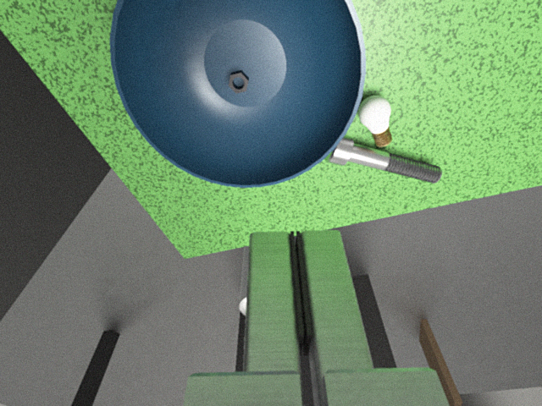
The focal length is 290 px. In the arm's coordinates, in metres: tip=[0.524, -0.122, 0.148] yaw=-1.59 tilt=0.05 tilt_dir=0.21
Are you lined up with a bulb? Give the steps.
Bulb: at (376, 118)
Spot straight below the gripper: (279, 69)
Gap right in the image ≈ 0.087 m
Gap up in the image ≈ -0.036 m
Image right, in the arm's axes = (cos(yaw), sin(yaw)) = (cos(-1.59), sin(-1.59)) = (-0.019, -1.000)
Image up, in the arm's axes = (-sin(yaw), cos(yaw)) = (1.000, -0.019)
Move = gap right * image right + gap up * image up = 0.087 * (-0.019, -1.000) + (-0.036) * (1.000, -0.019) = (-0.038, -0.086) m
Goal = tip + move = (0.524, -0.122) + (-0.038, -0.086) = (0.486, -0.208) m
Length of the move = sqrt((-0.038)^2 + (-0.086)^2) = 0.094 m
Lined up (within 0.02 m)? 0.094 >= 0.02, so no
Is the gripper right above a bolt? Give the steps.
Bolt: at (383, 161)
Spot straight below the gripper: (279, 69)
Gap right in the image ≈ 0.106 m
Gap up in the image ≈ -0.084 m
Image right, in the arm's axes = (cos(yaw), sin(yaw)) = (cos(-1.59), sin(-1.59)) = (-0.019, -1.000)
Image up, in the arm's axes = (-sin(yaw), cos(yaw)) = (1.000, -0.019)
Move = gap right * image right + gap up * image up = 0.106 * (-0.019, -1.000) + (-0.084) * (1.000, -0.019) = (-0.086, -0.104) m
Goal = tip + move = (0.524, -0.122) + (-0.086, -0.104) = (0.438, -0.226) m
Length of the move = sqrt((-0.086)^2 + (-0.104)^2) = 0.135 m
Lined up (within 0.02 m)? 0.135 >= 0.02, so no
